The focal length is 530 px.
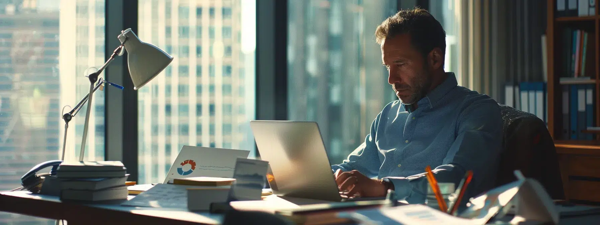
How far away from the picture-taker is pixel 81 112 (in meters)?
2.69

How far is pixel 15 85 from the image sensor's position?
2582 mm

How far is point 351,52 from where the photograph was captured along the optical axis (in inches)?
124

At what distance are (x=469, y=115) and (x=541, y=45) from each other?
197 cm

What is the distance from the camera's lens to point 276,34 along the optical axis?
3012mm

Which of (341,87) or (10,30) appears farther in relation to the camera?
(341,87)

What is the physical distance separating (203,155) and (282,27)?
1.43m

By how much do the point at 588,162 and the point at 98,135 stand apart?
240 centimetres

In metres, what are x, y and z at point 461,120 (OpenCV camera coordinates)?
(0.53, 0.03, 1.72)

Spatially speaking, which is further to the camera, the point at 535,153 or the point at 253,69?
the point at 253,69

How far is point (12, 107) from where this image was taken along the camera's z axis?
101 inches

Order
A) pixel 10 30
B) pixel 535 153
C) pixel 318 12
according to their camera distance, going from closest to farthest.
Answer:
pixel 535 153, pixel 10 30, pixel 318 12

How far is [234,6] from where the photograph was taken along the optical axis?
2.96 m

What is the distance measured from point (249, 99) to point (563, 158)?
1.65 meters

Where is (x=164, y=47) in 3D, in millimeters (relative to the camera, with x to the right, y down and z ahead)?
(-738, -352, 2859)

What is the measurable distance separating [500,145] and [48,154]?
2123mm

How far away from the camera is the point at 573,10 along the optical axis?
294cm

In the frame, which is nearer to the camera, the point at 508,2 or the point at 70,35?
the point at 70,35

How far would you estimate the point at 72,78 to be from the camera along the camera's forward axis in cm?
264

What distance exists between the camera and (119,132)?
274cm

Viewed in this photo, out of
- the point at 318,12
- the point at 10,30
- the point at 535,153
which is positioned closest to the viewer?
the point at 535,153

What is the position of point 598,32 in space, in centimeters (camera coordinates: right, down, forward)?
(162, -44, 286)

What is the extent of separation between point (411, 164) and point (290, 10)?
4.98 feet
